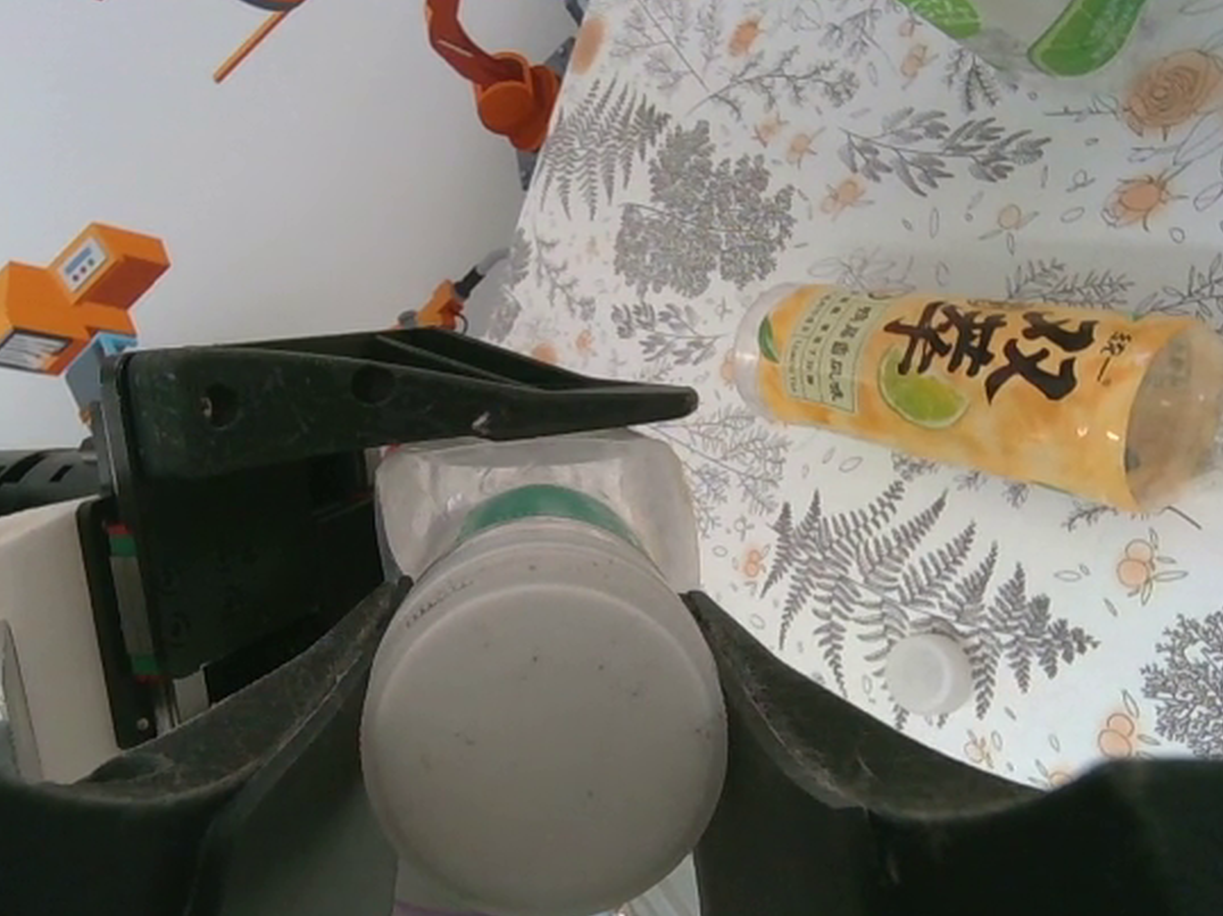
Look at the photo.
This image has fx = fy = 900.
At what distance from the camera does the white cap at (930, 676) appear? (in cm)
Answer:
roughly 36.5 cm
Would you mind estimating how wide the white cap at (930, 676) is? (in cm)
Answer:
roughly 3.6 cm
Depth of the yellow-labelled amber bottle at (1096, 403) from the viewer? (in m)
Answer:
roughly 0.264 m
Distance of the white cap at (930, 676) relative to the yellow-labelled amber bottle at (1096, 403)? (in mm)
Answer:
roughly 143 mm
